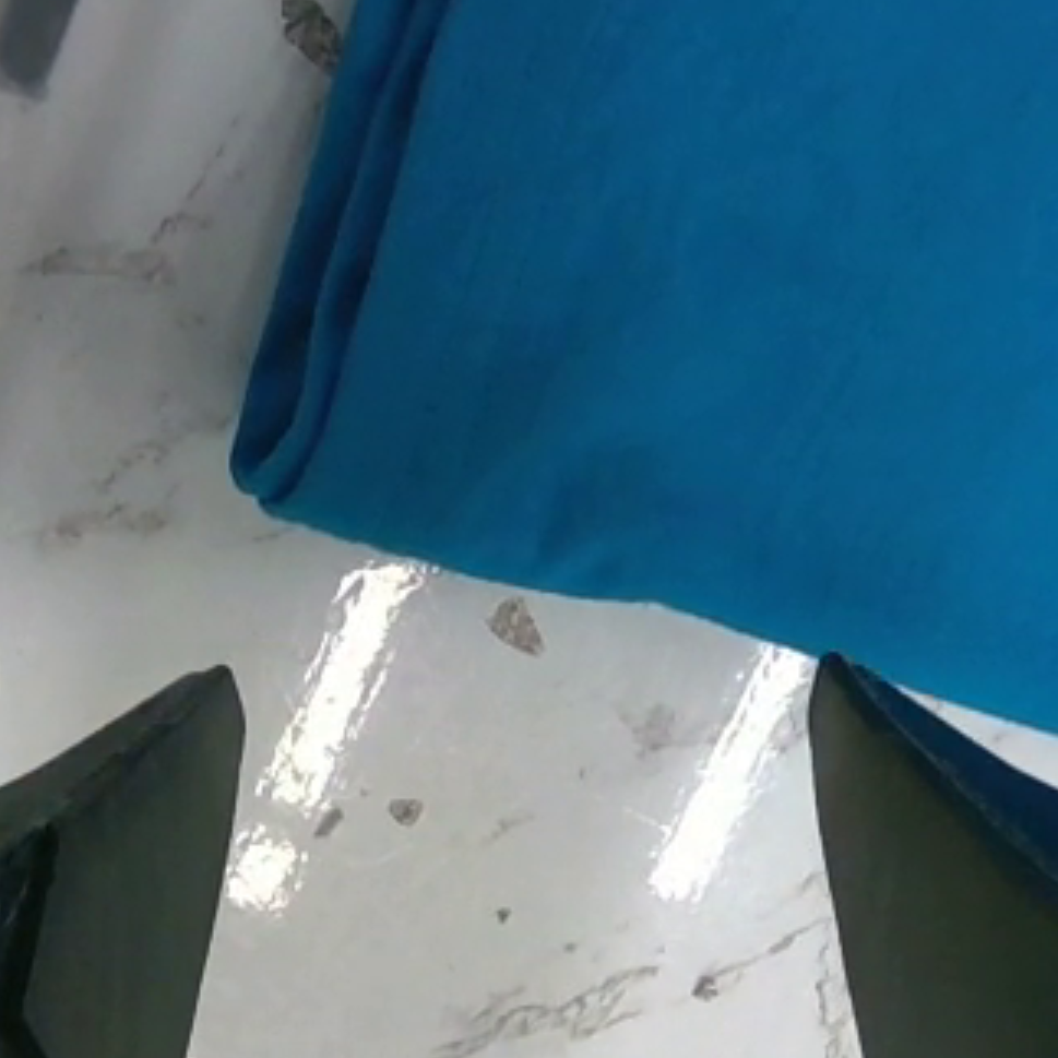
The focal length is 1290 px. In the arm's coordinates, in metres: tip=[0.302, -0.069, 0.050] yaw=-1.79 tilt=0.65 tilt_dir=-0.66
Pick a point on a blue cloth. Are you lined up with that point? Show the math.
Blue cloth: pixel (941, 217)
Spot straight below the gripper: (435, 593)
Error right in the picture ≈ 0.076 m
Error up in the picture ≈ 0.051 m
Picture right, in the arm's axes = (cos(yaw), sin(yaw)) = (cos(-1.79), sin(-1.79)) = (-0.217, -0.976)
Picture up, in the arm's axes = (-sin(yaw), cos(yaw)) = (0.976, -0.217)
Move = error right × picture right + error up × picture up = 0.076 × (-0.217, -0.976) + 0.051 × (0.976, -0.217) = (0.033, -0.085) m
Goal = tip + move = (0.302, -0.069) + (0.033, -0.085) = (0.335, -0.154) m
Length of the move = √(0.033² + (-0.085)²) = 0.091 m
Lined up (within 0.02 m)? 0.091 ≥ 0.02, so no
